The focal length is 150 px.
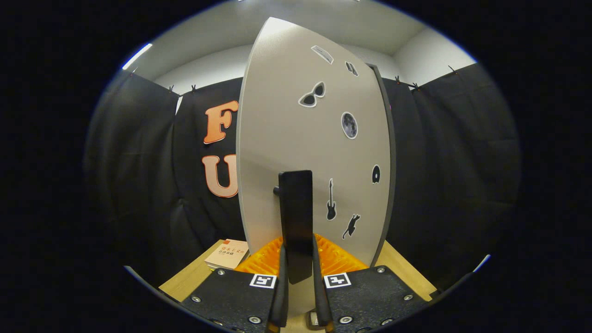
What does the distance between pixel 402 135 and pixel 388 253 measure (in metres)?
0.881

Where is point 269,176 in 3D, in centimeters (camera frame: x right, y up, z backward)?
(-3.2, -0.5, -15.5)

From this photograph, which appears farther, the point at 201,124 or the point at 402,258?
the point at 201,124

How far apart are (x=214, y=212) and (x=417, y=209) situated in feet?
4.810

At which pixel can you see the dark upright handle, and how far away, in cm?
(296, 217), 13.6 cm

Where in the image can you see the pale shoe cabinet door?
[296,134]

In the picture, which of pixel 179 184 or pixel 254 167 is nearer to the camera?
pixel 254 167

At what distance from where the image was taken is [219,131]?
0.844 meters

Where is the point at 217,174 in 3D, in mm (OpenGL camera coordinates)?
(-509, -14, -835)

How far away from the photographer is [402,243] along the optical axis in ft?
2.931

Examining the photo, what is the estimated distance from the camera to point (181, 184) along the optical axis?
79.9cm

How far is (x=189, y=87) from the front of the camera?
87.5 centimetres

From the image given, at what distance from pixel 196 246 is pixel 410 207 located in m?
1.594

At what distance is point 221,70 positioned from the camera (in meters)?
0.886

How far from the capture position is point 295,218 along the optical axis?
13.6 centimetres

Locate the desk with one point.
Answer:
(185, 277)

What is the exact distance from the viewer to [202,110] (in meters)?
0.853

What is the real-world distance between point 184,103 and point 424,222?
2.249 meters

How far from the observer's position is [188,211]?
0.805 m

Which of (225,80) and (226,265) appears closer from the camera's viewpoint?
(226,265)

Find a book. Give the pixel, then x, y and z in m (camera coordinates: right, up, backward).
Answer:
(227, 254), at (-0.327, -0.421, -0.526)
